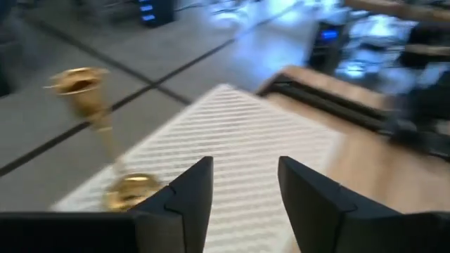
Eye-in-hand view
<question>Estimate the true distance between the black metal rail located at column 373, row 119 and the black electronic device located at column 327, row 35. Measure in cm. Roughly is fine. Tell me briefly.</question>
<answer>Roughly 201 cm in a straight line.</answer>
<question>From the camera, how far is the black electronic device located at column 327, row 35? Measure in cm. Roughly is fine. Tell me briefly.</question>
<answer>Estimated at 229 cm.</answer>
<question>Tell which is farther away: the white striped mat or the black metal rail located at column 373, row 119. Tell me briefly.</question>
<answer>The black metal rail, it's more distant.</answer>
